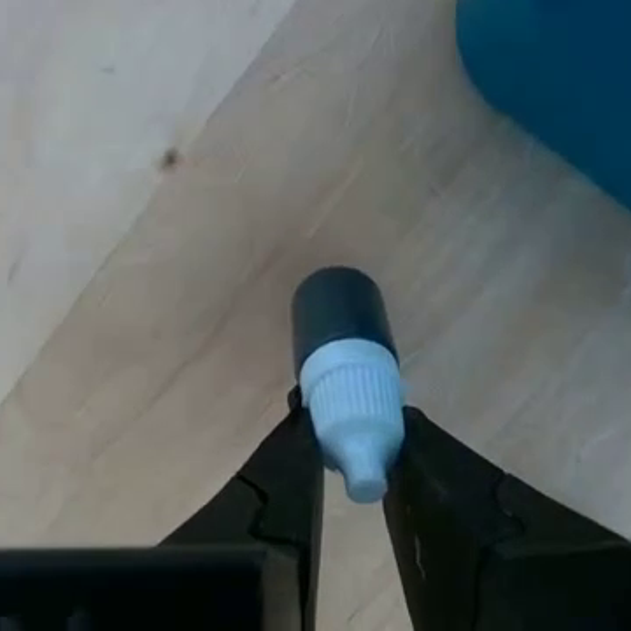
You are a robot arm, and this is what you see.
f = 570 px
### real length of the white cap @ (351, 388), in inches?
1.0 in

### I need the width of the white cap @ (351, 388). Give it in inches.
0.6 in

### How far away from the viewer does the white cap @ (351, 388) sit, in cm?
9.1 cm

